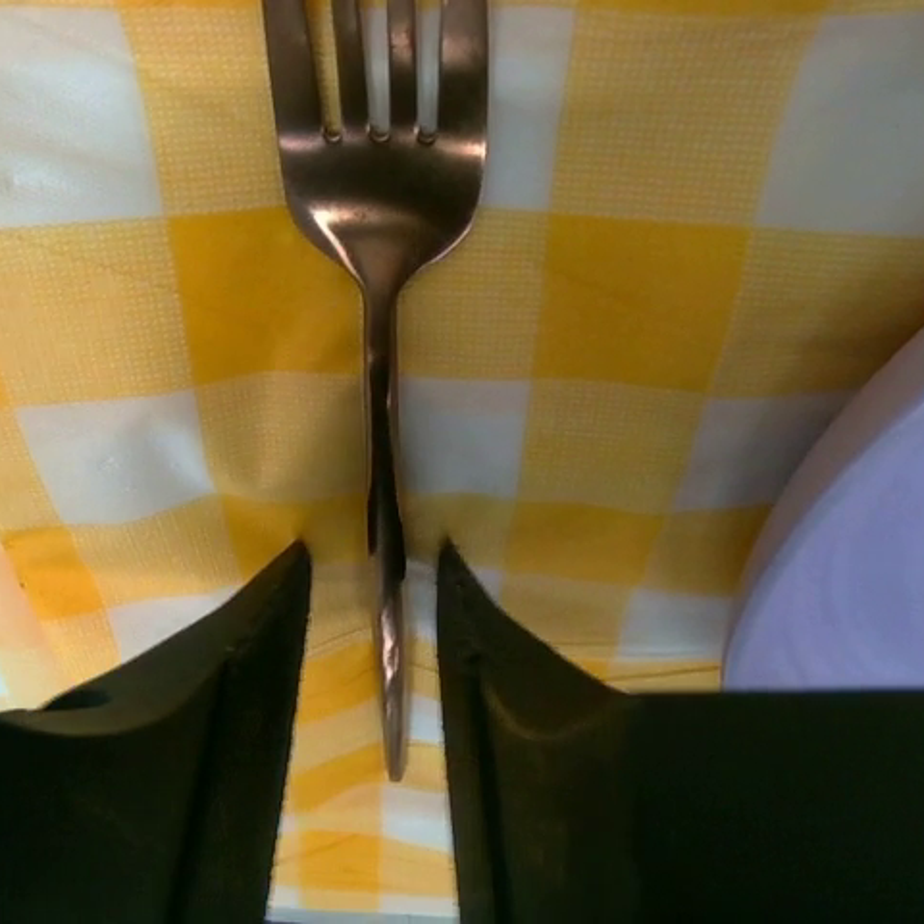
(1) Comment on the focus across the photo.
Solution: The fork's head and the cloth around it are fairly clear, while the dark gripper fingers look blurry.
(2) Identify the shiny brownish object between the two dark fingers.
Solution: It is a metal fork.
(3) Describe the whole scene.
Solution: A bronze-toned metal fork lies on a yellow and white checked cloth, with its tines toward the top of the photo. Two dark gripper fingers reach in from the bottom on either side of its handle. Part of a round, pale purple object shows at the right edge.
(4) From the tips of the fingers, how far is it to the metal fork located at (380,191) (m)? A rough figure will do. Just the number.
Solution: 0.07
